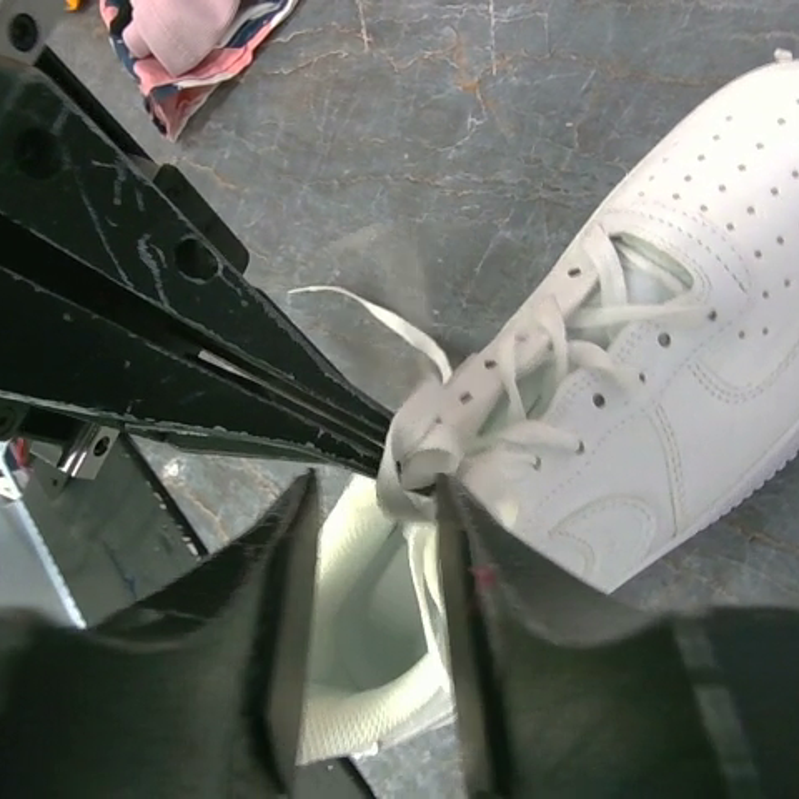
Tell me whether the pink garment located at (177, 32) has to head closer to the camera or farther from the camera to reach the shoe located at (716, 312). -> Closer
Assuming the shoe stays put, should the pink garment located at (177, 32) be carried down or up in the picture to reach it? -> Down
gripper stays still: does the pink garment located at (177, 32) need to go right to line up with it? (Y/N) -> Y
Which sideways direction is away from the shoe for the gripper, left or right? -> Left
